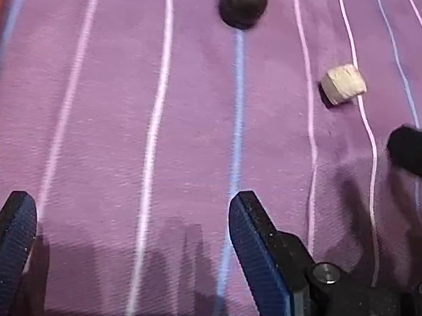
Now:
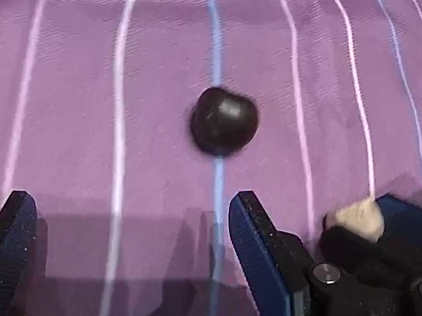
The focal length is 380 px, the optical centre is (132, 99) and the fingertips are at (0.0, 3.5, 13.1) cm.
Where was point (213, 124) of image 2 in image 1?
[236, 0]
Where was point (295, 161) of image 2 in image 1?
[296, 42]
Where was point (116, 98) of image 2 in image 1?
out of view
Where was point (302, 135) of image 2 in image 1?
[300, 27]
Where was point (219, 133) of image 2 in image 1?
[241, 5]
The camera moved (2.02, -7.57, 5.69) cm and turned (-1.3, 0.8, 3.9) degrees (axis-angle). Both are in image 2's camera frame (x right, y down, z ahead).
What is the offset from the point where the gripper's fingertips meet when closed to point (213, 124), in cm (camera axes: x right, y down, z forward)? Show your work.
In image 1: (236, 0)
Lens distortion: small
Without the rotation = (236, 0) rotated by (1.3, -0.8, -3.9) degrees = (224, -16)
Shift in y = -16 − 124 = -140 px
Pixels from centre = -16 − 99 = -115 px
Depth = (focal length × move down − pixels from centre × move ahead) / shift = (380 × (-7.57) − (-115) × 5.69) / (-140) = (-2876.6 − (-654.35)) / (-140) = -2222.25 / (-140) = 15.9 cm
Right of the camera = (x − centre x) × depth / focal length = (213 − 132) × 15.9 / 380 = 3.4 cm
Down from the camera = (y − centre y) × depth / focal length = (124 − 99) × 15.9 / 380 = 1.0 cm
From the fingertips = (right, down, depth) − fingertips = (3.4, 1.0, 15.9) − (0.0, 3.5, 13.1) = (3.4, -2.5, 2.8) cm
Between the fingers? no
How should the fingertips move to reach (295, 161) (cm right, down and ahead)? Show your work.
In image 1: (296, 42)
Lens distortion: too large to triangulate
Depth by eye ≈ 16.2 cm
Right of the camera ≈ 7.5 cm
Down from the camera ≈ 2.8 cm
From the fingertips = (right, down, depth) − fingertips = (7.5, 2.8, 16.2) − (0.0, 3.5, 13.1) = (7.5, -0.7, 3.1) cm
Between the fingers? no
